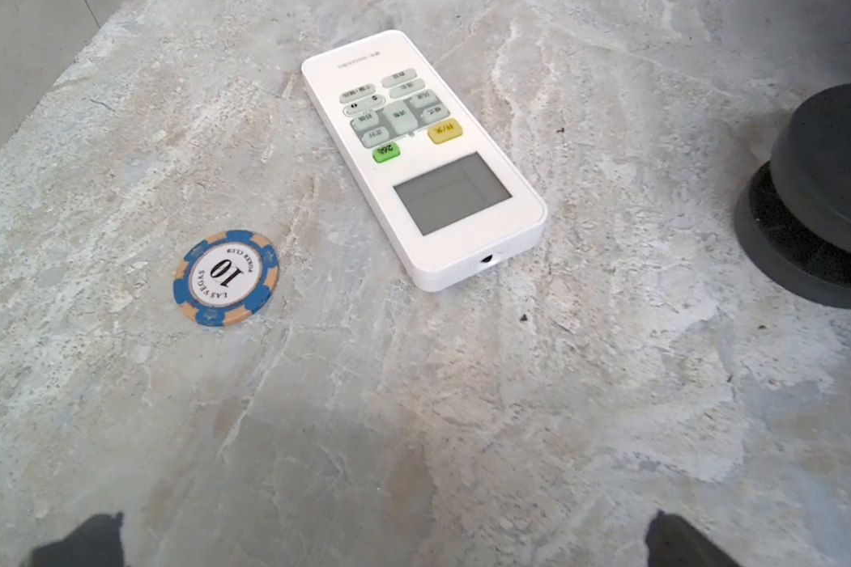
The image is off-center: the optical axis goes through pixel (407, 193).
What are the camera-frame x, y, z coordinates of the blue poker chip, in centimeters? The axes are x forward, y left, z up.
(21.3, 6.3, -1.9)

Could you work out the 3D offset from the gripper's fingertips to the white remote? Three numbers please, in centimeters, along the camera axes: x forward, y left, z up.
(12.4, -1.6, 7.5)

